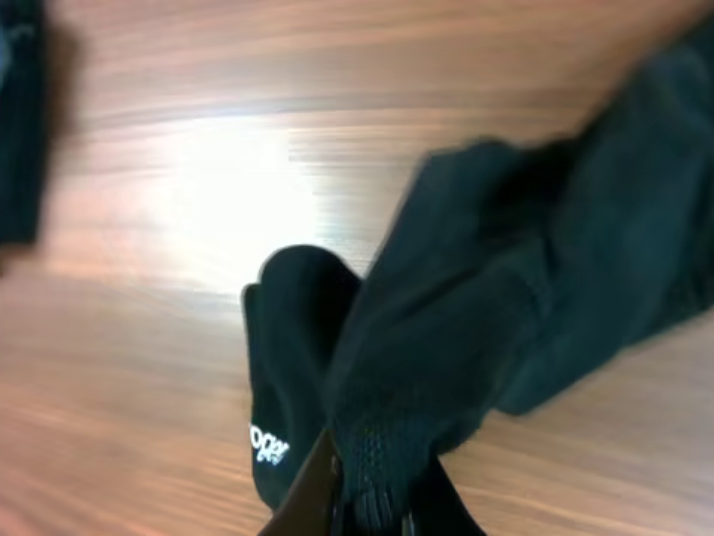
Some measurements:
Find which of pixel x=308, y=49 and pixel x=63, y=183 lies farther from the camera. Answer in a sentence.
My answer is pixel x=63, y=183.

What distance separates pixel x=146, y=413 from the camera? Tell me briefly.
445 millimetres.

what is distance of pixel x=143, y=367 to the camera
Tell me briefly.
448 millimetres or so.

Can you tell how far pixel x=320, y=508 is from the camera? Tell me briefly.
Around 61 millimetres.

What's the depth of pixel x=695, y=173 in this frame? Tell me briefly.
Roughly 272 millimetres from the viewpoint.

